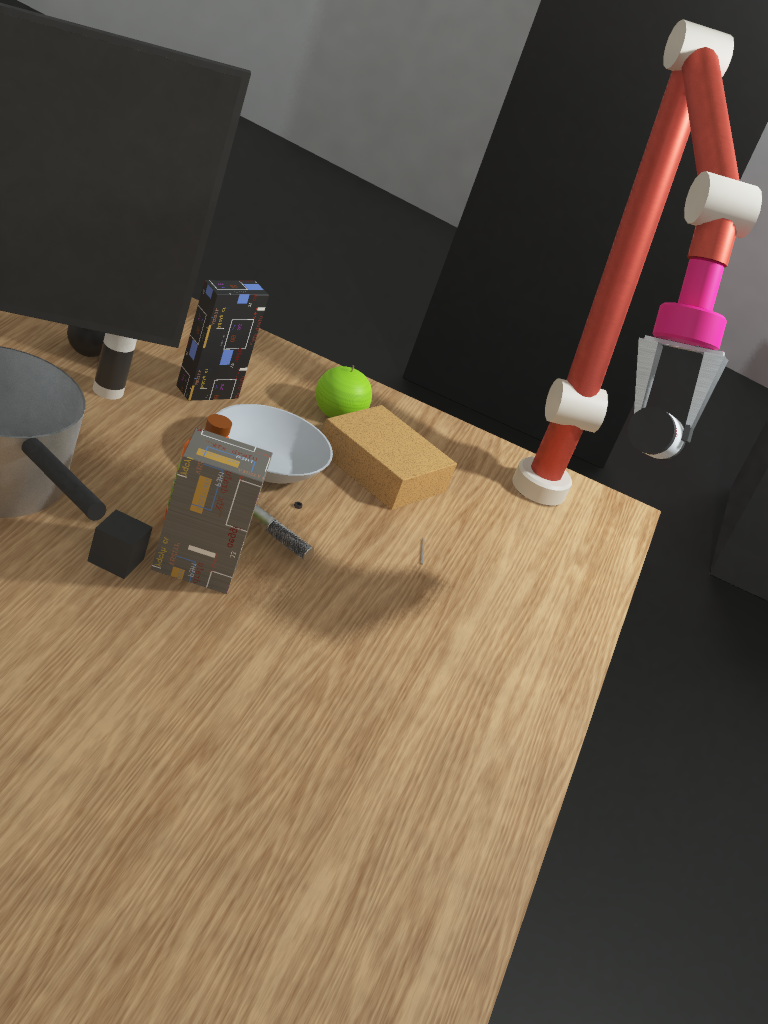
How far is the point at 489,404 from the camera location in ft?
12.25

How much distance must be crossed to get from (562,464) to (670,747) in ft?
3.31

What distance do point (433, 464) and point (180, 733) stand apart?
0.65 metres

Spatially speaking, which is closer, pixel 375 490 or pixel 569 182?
pixel 375 490

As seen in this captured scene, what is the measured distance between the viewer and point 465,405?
12.330 feet

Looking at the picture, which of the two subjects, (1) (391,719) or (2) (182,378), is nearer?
(1) (391,719)

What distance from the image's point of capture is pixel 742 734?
9.671 ft

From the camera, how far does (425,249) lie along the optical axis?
15.015 feet

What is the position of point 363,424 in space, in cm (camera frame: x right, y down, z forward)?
(-2.9, -12.3, 198.5)

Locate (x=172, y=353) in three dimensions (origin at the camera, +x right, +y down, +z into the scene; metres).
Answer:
(-0.312, -0.233, 2.086)

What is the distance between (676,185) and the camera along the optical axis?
3.33m

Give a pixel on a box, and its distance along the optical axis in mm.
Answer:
(388,456), 1934 mm

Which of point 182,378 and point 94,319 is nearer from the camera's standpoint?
point 94,319

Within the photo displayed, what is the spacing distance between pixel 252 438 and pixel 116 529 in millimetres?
375

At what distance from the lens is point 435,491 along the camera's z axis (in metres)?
1.98

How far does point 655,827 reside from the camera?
262.4cm

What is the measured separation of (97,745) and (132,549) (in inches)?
10.87

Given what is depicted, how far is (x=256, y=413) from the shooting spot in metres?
1.96
